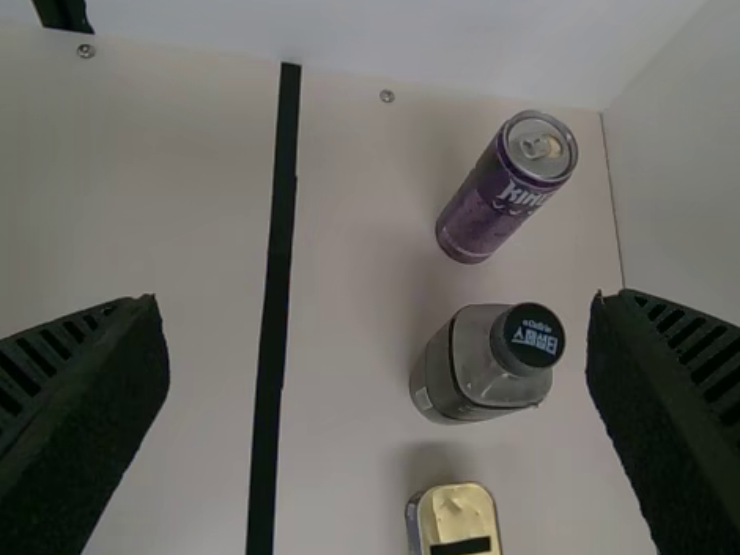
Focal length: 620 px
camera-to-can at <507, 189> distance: 42 centimetres
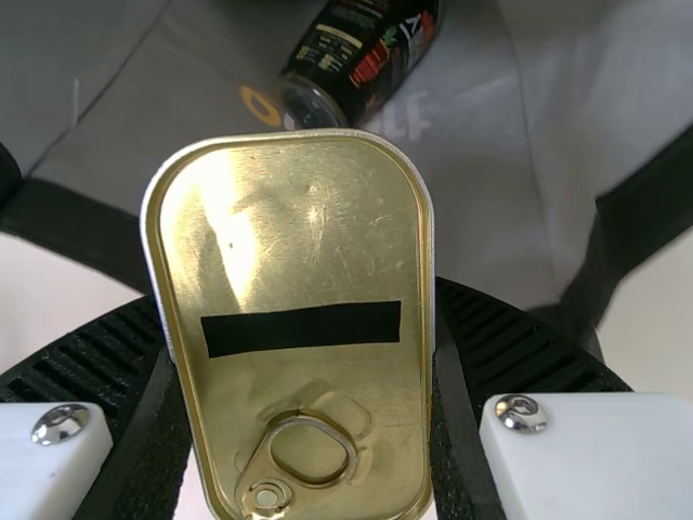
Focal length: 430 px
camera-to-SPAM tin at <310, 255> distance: 9 centimetres
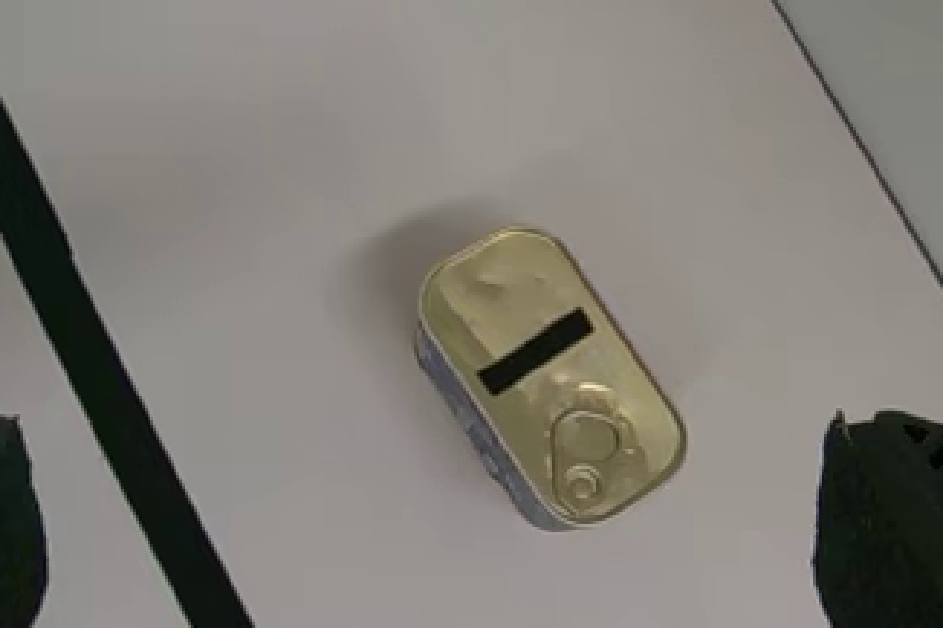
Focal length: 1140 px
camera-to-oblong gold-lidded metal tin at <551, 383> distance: 37 centimetres
